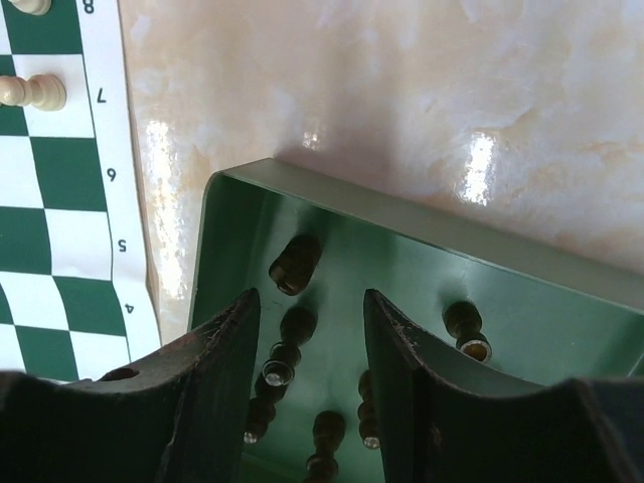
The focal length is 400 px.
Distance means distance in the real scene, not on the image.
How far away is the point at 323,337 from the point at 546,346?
0.109 metres

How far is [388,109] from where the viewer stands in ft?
0.547

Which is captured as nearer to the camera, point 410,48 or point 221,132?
point 410,48

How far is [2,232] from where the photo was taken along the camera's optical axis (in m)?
0.215

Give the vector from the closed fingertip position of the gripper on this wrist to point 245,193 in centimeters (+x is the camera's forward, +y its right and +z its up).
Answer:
(0.4, -2.6, 4.0)

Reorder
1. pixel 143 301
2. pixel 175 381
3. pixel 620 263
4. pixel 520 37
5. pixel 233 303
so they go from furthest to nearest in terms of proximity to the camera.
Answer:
pixel 143 301
pixel 620 263
pixel 520 37
pixel 233 303
pixel 175 381

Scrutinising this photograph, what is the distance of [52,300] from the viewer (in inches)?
8.82

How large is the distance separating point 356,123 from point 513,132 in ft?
0.214

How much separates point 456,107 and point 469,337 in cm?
9.5

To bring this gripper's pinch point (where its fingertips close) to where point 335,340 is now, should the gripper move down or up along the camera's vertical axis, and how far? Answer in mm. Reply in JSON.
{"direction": "down", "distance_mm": 29}

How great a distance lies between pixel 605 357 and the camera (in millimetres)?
185

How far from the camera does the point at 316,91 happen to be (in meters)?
0.169

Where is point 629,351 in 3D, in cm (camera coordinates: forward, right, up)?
(18.2, 14.3, -5.0)

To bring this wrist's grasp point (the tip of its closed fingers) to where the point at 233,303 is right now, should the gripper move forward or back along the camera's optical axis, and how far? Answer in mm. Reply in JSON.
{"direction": "back", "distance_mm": 23}

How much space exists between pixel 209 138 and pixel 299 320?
96 mm

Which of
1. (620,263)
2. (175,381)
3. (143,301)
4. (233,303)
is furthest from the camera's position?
(143,301)

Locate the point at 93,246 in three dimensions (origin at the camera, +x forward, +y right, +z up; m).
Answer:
(0.209, -0.122, -0.001)

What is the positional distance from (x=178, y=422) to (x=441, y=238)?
0.097 m

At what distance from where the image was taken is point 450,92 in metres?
0.161

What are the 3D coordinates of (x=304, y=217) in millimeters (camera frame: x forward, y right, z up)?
(186, -8, 13)

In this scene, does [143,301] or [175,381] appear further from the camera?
[143,301]

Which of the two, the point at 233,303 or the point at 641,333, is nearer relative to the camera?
the point at 233,303

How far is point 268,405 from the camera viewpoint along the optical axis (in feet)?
0.634

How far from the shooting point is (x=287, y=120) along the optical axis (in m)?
0.175

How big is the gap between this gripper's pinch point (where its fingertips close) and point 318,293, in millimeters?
49

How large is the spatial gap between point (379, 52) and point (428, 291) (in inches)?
4.25

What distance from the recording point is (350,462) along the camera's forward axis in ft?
0.748
